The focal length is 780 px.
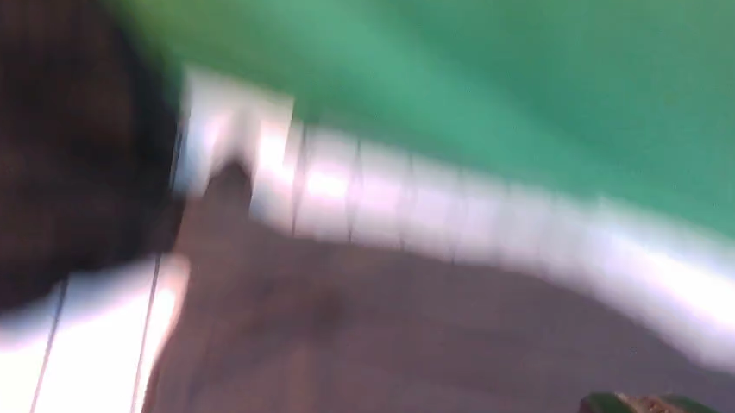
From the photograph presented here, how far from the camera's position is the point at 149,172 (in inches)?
18.29

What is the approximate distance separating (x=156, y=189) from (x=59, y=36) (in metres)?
0.100

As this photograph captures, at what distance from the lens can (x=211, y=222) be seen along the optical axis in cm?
47.2

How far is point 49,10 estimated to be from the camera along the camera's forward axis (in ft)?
1.388

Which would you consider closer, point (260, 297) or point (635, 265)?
point (260, 297)

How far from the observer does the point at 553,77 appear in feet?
1.519

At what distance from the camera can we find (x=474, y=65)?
46.9cm

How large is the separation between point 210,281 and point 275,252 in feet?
0.165

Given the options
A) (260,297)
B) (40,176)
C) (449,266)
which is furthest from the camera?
(449,266)

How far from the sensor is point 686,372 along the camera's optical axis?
1.835 feet

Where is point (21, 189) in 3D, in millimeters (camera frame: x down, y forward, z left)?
(-8, 370, 165)

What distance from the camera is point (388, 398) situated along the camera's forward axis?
0.434 m

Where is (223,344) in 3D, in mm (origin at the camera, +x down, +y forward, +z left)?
(75, 417, 78)

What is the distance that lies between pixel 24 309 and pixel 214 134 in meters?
0.182

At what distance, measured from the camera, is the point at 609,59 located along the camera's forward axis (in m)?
0.441

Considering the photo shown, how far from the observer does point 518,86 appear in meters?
0.475

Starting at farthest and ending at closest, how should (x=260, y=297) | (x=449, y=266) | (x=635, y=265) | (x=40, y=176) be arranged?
(x=635, y=265) → (x=449, y=266) → (x=260, y=297) → (x=40, y=176)

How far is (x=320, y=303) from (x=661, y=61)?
23.4 centimetres

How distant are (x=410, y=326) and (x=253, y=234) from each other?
0.369 ft

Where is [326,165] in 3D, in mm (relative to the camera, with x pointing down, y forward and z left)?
(-30, 557, 29)

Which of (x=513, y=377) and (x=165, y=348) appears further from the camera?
(x=513, y=377)
